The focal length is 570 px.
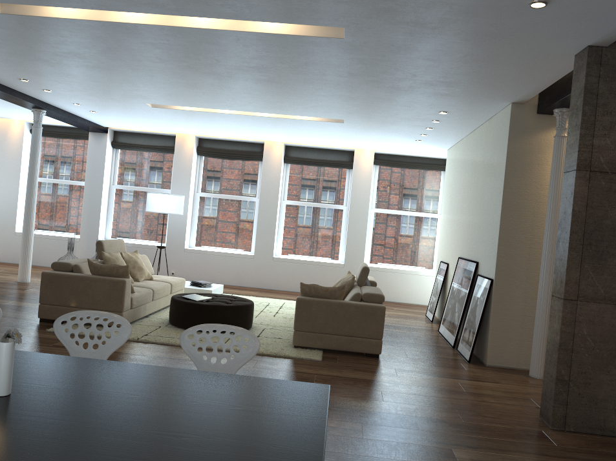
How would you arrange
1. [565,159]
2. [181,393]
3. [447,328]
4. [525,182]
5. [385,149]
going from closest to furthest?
[181,393]
[565,159]
[525,182]
[447,328]
[385,149]

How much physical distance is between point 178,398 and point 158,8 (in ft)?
11.2

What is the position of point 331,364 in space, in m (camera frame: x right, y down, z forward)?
(0.25, 1.38, 5.90)

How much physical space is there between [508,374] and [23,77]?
707 cm

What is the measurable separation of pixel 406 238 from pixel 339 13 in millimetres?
8002

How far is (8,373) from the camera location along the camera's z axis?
199cm

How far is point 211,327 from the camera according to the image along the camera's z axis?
10.1 ft

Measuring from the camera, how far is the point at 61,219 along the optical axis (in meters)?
12.3

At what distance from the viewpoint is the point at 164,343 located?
6.09m

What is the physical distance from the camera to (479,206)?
753cm

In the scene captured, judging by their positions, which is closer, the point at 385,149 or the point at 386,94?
the point at 386,94

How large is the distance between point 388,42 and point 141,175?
8533 millimetres

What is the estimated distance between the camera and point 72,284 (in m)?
6.56

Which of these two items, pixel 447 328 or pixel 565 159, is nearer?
pixel 565 159

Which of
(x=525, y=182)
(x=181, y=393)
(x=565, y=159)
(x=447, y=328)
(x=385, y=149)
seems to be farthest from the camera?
(x=385, y=149)

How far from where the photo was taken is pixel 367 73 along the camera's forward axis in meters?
5.83

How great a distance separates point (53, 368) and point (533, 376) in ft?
17.2

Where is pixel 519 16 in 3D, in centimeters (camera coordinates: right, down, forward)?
(147, -149, 398)

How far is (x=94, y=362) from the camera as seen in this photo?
251 centimetres

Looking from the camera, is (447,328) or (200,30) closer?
(200,30)

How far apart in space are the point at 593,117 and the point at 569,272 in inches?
47.5

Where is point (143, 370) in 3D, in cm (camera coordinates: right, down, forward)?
(-70, 60, 245)

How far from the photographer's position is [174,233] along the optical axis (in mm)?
11800
